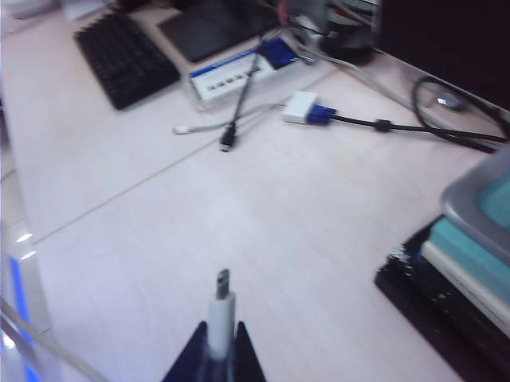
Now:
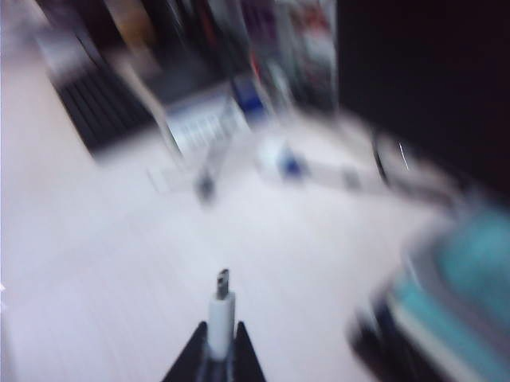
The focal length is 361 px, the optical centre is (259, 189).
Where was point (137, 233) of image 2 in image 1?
[161, 183]
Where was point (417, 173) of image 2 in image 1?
[454, 118]
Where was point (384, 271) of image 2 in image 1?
[416, 219]
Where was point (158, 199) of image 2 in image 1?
[180, 149]
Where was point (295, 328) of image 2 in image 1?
[322, 274]
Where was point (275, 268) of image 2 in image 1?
[301, 216]
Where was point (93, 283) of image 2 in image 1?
[121, 231]
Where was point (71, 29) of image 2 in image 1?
out of view
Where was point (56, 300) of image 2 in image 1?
[86, 247]
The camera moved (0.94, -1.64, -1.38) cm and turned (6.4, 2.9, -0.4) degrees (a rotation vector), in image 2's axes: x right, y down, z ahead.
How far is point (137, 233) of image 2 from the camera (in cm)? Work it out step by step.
Match in image 1: (161, 183)
Lens distortion: small
Without the rotation = (161, 183) rotated by (-6.4, -2.9, 0.4) degrees = (141, 223)
Shift in y = 223 - 233 = -10 px
Pixels from centre = 223 - 189 = 34 px
Depth = (focal length × move down - pixels from centre × move ahead) / shift = (361 × (-1.64) - 34 × (-1.38)) / (-10) = (-592.04 - (-46.92)) / (-10) = -545.12 / (-10) = 54.5 cm
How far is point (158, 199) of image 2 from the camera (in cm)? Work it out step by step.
Match in image 1: (180, 149)
Lens distortion: small
Without the rotation = (180, 149) rotated by (-6.4, -2.9, 0.4) degrees = (161, 189)
Shift in y = 189 - 199 = -10 px
Pixels from centre = 189 - 189 = 0 px
Depth = (focal length × move down - pixels from centre × move ahead) / shift = (361 × (-1.64) - 0 × (-1.38)) / (-10) = (-592.04 - 0) / (-10) = -592.04 / (-10) = 59.2 cm
